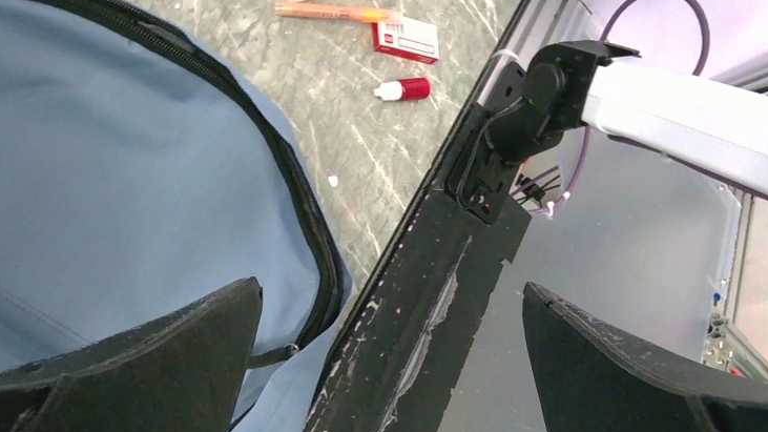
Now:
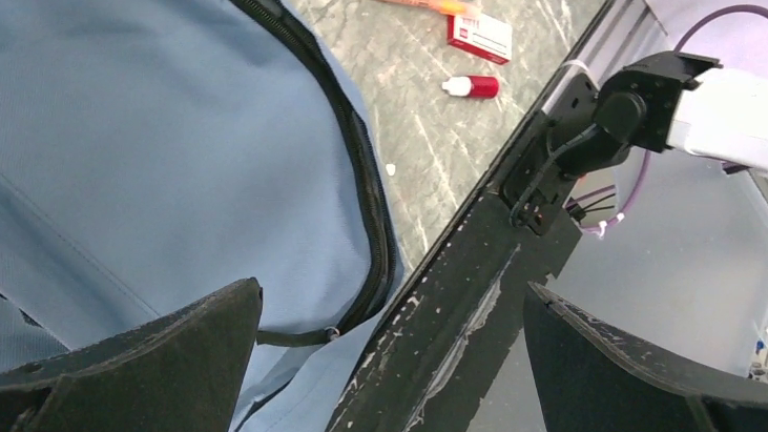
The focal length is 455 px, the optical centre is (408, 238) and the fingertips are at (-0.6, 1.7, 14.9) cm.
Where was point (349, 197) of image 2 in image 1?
[289, 216]
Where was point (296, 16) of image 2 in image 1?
[209, 48]
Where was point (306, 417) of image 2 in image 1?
out of view
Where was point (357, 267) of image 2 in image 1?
[308, 282]
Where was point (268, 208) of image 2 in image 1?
[212, 237]
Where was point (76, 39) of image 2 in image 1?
out of view
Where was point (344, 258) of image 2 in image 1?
[293, 275]
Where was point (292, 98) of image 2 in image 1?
[220, 127]
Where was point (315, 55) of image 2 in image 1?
[232, 84]
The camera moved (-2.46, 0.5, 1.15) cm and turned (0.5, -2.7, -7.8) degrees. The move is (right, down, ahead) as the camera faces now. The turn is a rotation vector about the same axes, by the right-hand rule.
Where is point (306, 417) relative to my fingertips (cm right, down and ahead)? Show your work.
Match in image 1: out of view, so can't triangulate
Estimated depth ≈ 30.5 cm
Right of the camera = (x - centre x) × depth / focal length = (306 - 408) × 30.5 / 455 = -6.8 cm
Down from the camera = (y - centre y) × depth / focal length = (417 - 238) × 30.5 / 455 = 12.0 cm
From the fingertips = (right, down, depth) - fingertips = (-6.8, 12.0, 30.5) - (-0.6, 1.7, 14.9) = (-6.2, 10.3, 15.6) cm
Is that point where the fingertips would close? no
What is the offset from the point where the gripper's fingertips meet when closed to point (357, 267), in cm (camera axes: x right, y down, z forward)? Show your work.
Match in image 1: (308, 282)
Lens distortion: small
With the camera's turn undone = (308, 282) rotated by (-0.5, 2.7, 7.8) degrees = (325, 273)
Parallax in x = 325 - 357 = -32 px
Pixels from centre = 325 - 408 = -83 px
Depth = (focal length × move right - pixels from centre × move ahead) / parallax = (455 × (-2.46) - (-83) × 1.15) / (-32) = (-1119.3 - (-95.45)) / (-32) = -1023.85 / (-32) = 32.0 cm
Right of the camera = (x - centre x) × depth / focal length = (357 - 408) × 32.0 / 455 = -3.6 cm
Down from the camera = (y - centre y) × depth / focal length = (267 - 238) × 32.0 / 455 = 2.0 cm
From the fingertips = (right, down, depth) - fingertips = (-3.6, 2.0, 32.0) - (-0.6, 1.7, 14.9) = (-3.0, 0.3, 17.1) cm
Is that point where the fingertips would close? no
